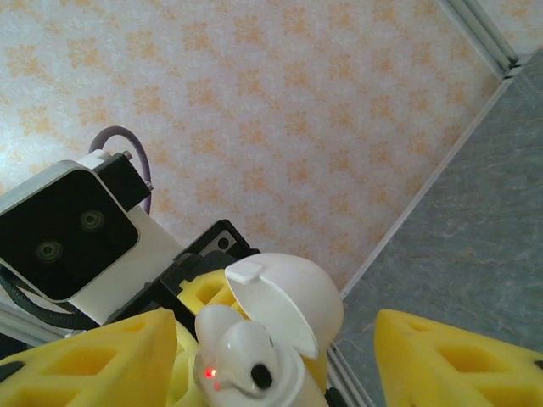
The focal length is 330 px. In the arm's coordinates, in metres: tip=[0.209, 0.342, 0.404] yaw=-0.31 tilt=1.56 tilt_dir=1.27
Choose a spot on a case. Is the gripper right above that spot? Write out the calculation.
Case: pixel (293, 386)
Going straight down, the gripper lands at: (276, 325)
Gap right in the image ≈ 0.006 m
Gap up in the image ≈ -0.022 m
Image right, in the arm's axes = (cos(yaw), sin(yaw)) = (cos(-0.31), sin(-0.31)) = (0.952, -0.305)
Image up, in the arm's axes = (-sin(yaw), cos(yaw)) = (0.305, 0.952)
Move = gap right * image right + gap up * image up = 0.006 * (0.952, -0.305) + (-0.022) * (0.305, 0.952) = (-0.001, -0.023) m
Target = tip + move = (0.209, 0.342) + (-0.001, -0.023) = (0.208, 0.319) m
Length of the move = sqrt((-0.001)^2 + (-0.023)^2) = 0.023 m
Lined up (within 0.02 m)? 0.023 >= 0.02, so no
